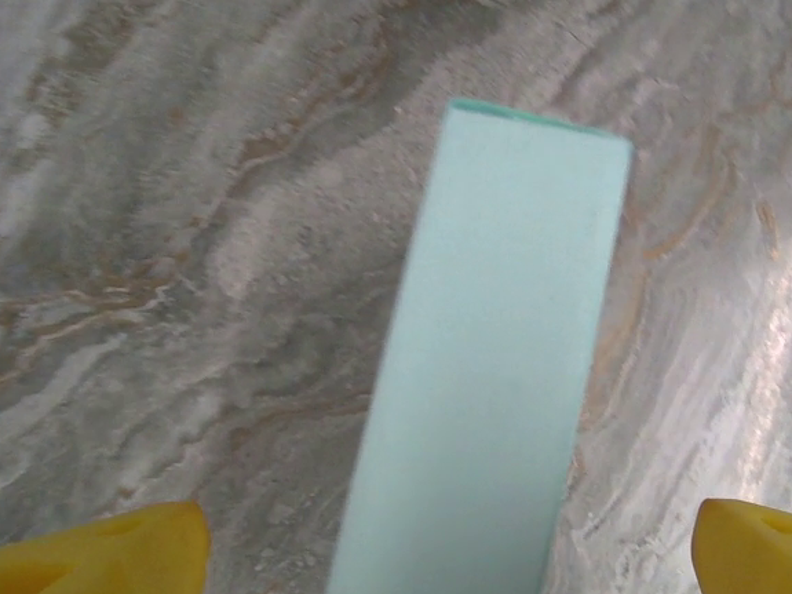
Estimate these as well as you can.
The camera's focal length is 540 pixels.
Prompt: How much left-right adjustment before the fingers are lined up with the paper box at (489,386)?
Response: 0.008 metres to the right

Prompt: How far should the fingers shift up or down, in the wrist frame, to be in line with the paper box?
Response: 0.016 metres up

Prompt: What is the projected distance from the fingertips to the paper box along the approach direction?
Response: 0.022 metres

